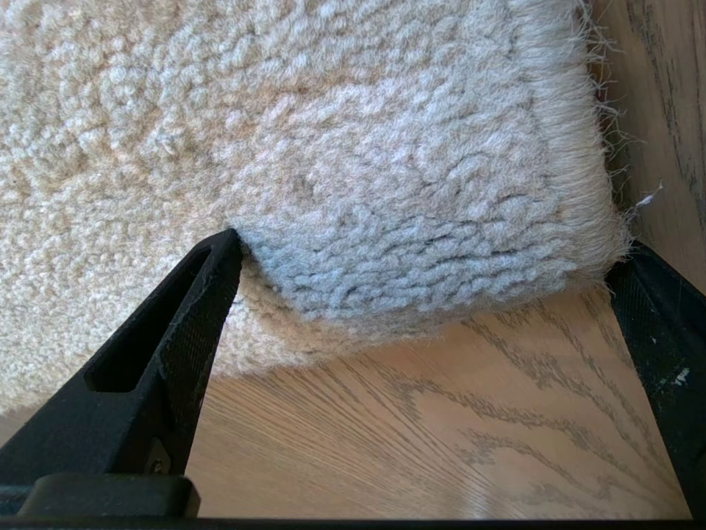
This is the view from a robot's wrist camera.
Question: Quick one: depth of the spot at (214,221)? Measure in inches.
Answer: Roughly 5.2 inches.

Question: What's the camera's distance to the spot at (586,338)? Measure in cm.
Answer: Roughly 13.9 centimetres.

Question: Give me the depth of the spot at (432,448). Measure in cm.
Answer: Roughly 23.3 centimetres.

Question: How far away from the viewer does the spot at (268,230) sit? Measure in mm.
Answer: Roughly 126 millimetres.

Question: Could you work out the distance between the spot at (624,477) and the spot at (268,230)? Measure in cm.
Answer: Roughly 21.2 centimetres.

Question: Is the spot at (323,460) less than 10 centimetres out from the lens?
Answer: Nope.

